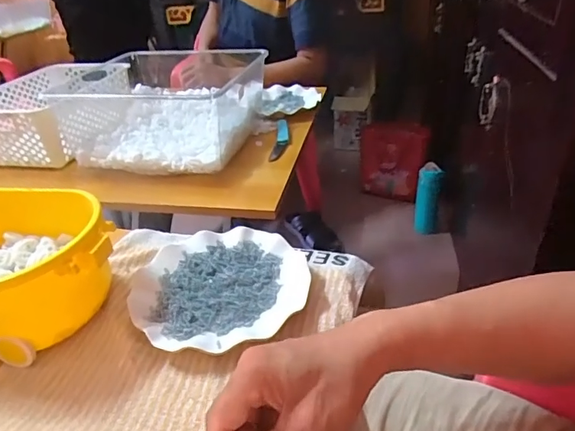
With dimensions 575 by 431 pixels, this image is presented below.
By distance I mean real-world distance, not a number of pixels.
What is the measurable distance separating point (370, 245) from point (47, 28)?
1.815m

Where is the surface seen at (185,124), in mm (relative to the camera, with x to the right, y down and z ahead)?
(-191, -170, 854)

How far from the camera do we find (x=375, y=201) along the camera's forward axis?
1.669m

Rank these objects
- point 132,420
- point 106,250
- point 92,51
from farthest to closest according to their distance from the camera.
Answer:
1. point 92,51
2. point 106,250
3. point 132,420

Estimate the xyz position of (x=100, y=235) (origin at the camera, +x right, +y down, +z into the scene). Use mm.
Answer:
(-178, 19, 431)

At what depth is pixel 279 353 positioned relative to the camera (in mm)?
296

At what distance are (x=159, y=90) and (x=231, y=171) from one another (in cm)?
28.1

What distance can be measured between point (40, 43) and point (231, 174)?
1969 millimetres

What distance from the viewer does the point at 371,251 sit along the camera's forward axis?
1.509 m

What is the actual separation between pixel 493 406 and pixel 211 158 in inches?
19.49

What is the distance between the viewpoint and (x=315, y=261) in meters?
0.533

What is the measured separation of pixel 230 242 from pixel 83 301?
17.7 centimetres

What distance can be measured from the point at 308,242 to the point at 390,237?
1.020ft

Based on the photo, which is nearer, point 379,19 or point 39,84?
point 39,84

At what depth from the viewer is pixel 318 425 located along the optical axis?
0.927 feet

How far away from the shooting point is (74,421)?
368mm

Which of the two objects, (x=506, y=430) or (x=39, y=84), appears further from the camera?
(x=39, y=84)

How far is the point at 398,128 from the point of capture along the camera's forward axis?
5.210 feet

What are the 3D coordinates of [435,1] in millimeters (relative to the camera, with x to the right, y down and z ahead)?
(476, -689, 1497)

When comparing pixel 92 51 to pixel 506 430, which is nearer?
pixel 506 430

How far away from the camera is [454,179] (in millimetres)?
1304

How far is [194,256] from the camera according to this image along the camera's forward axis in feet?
1.707

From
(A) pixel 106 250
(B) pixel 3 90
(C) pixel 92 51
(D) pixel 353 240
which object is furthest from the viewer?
(C) pixel 92 51
